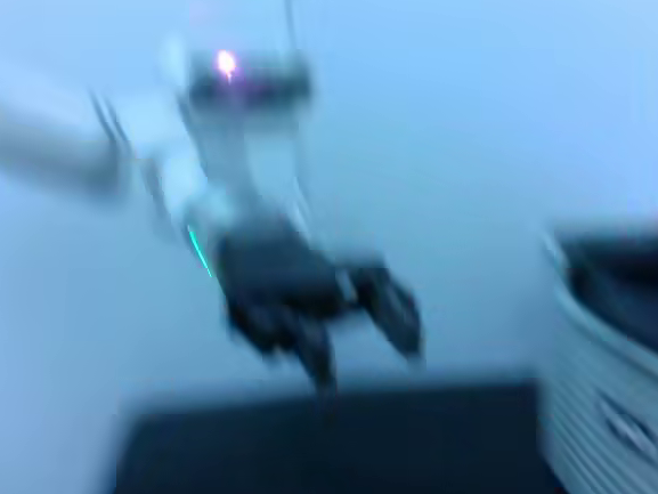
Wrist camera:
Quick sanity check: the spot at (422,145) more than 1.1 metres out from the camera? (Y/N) N
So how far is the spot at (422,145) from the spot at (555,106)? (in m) ~0.150 metres
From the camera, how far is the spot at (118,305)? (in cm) ~73.2 centimetres
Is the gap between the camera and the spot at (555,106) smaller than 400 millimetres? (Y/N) N
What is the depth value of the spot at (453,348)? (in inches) ~30.7 inches
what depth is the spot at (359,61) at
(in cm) ~68.7 centimetres
